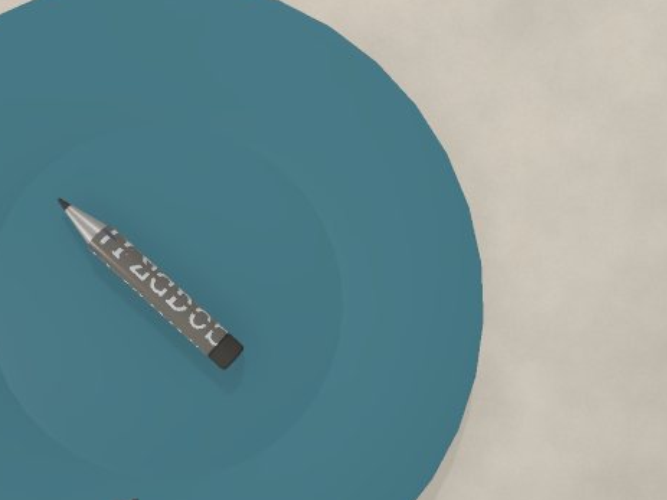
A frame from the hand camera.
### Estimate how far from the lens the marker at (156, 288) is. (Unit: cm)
Depth: 20.8 cm.

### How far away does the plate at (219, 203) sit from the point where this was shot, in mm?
220 mm.

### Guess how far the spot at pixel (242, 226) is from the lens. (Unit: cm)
Depth: 22.1 cm.

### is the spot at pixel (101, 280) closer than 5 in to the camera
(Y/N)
N.

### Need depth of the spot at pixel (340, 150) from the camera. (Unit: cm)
Maybe 21.5 cm.

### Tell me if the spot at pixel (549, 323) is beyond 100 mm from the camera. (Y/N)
Y.

